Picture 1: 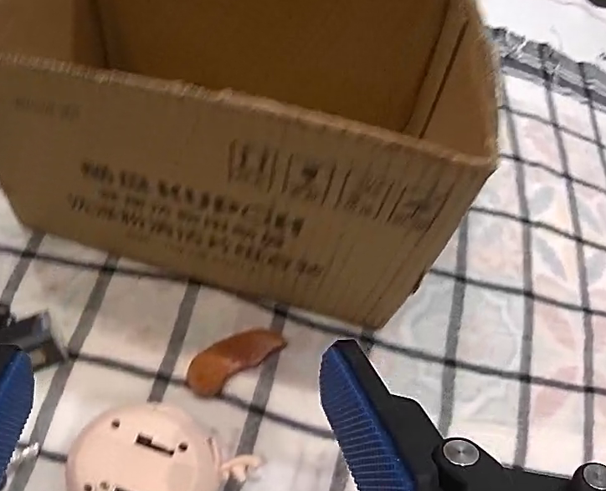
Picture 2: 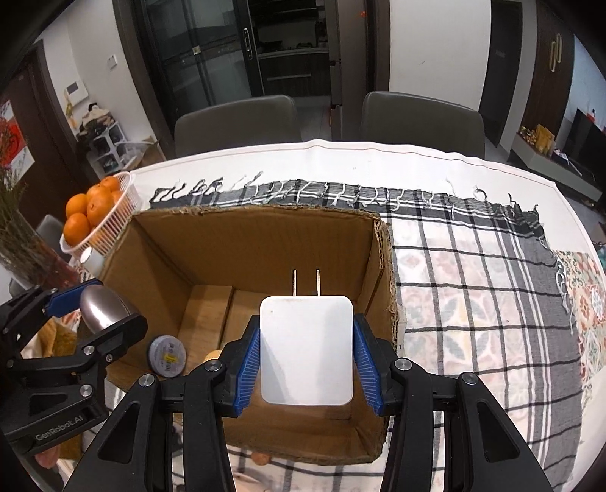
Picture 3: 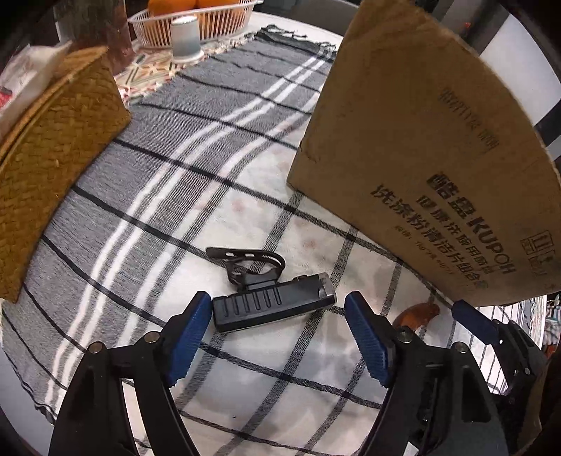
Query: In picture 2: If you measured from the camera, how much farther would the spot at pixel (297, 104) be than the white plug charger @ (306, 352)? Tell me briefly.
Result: 2.390 meters, approximately.
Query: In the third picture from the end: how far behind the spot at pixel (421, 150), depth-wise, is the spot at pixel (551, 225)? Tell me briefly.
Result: Roughly 0.195 meters.
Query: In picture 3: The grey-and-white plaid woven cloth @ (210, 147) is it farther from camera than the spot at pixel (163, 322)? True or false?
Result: true
